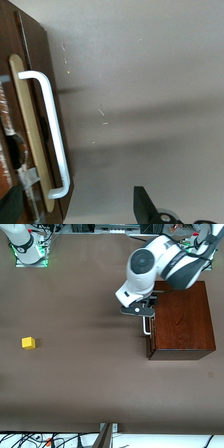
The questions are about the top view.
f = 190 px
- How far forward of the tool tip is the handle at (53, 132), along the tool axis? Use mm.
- 80 millimetres
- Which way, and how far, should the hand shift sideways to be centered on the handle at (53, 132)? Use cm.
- 3.7 centimetres to the left
